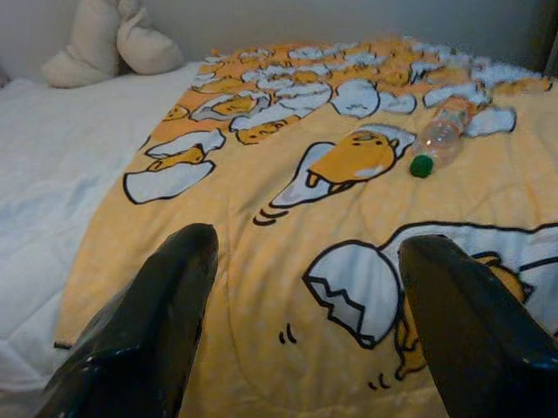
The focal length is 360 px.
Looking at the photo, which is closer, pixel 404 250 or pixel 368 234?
pixel 404 250

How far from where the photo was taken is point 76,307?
1.251 feet

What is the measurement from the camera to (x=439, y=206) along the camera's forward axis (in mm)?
424

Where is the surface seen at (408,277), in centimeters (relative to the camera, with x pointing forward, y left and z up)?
(9.9, -3.5, -1.9)

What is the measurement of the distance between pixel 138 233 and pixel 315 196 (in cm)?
22.5

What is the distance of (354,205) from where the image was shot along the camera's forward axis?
435 mm

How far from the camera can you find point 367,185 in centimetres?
46.2

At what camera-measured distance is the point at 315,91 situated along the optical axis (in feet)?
2.78

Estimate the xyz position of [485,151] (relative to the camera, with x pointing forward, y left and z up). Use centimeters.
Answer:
(50.2, -29.0, 8.1)

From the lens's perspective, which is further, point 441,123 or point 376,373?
point 441,123

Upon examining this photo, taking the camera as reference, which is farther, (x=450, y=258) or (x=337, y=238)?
(x=337, y=238)

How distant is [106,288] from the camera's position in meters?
0.39

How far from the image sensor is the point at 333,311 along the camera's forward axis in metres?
0.37

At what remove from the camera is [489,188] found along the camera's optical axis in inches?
17.31

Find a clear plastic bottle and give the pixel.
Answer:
[441,136]

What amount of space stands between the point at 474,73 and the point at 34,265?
91.8cm

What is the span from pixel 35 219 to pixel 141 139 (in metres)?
0.28

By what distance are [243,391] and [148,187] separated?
309 mm
